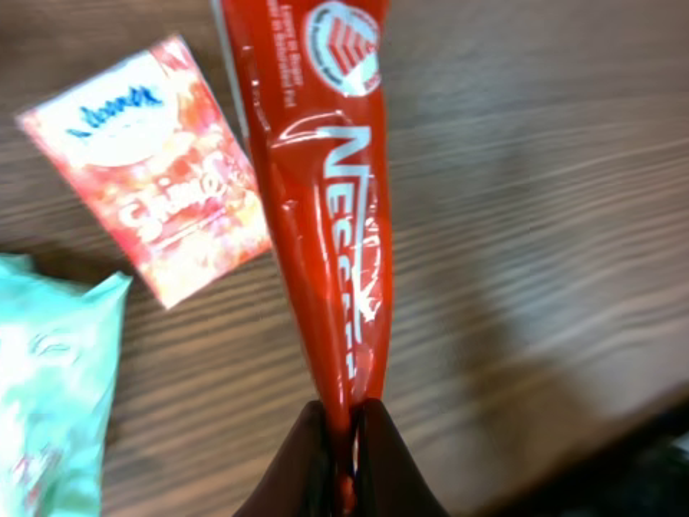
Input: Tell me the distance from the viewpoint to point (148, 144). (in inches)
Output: 5.5 inches.
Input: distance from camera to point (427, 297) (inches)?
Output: 9.5 inches.
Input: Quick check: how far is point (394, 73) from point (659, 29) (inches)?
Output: 6.7 inches.
